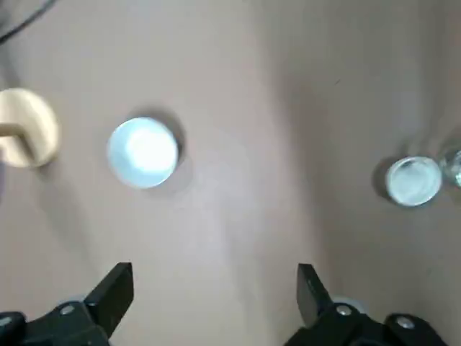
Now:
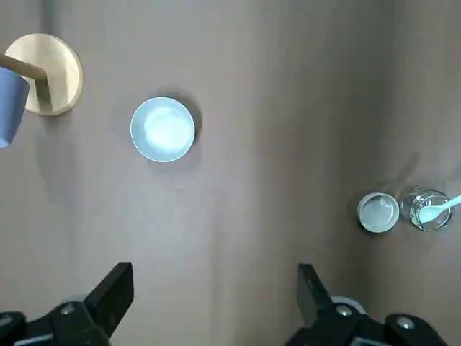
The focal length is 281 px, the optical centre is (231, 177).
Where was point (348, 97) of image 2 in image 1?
[340, 56]
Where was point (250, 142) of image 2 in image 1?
[240, 139]
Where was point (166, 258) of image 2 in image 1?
[189, 279]
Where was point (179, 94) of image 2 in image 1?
[154, 111]
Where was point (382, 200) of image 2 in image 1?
[416, 165]
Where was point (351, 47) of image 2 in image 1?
out of view
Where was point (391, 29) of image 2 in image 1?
out of view
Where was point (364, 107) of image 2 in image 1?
[364, 60]
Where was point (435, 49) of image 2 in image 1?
out of view
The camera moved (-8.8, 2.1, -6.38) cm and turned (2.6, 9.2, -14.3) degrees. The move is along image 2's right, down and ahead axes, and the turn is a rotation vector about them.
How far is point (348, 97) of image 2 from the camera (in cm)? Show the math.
In image 1: (340, 56)
Lens distortion: small
Without the rotation = (340, 56) rotated by (-2.6, -9.2, 14.3) degrees = (313, 100)
Parallax in x = 313 - 348 = -35 px
Pixels from centre = 313 - 231 = 82 px
Depth = (focal length * move right - pixels from centre * move ahead) / parallax = (281 * (-8.8) - 82 * (-6.38)) / (-35) = (-2472.8 - (-523.16)) / (-35) = -1949.64 / (-35) = 55.7 cm
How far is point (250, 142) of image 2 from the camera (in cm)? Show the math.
In image 1: (240, 139)
Lens distortion: small
Without the rotation = (240, 139) rotated by (-2.6, -9.2, 14.3) degrees = (203, 149)
Parallax in x = 203 - 250 = -47 px
Pixels from centre = 203 - 231 = -28 px
Depth = (focal length * move right - pixels from centre * move ahead) / parallax = (281 * (-8.8) - (-28) * (-6.38)) / (-47) = (-2472.8 - 178.64) / (-47) = -2651.44 / (-47) = 56.4 cm
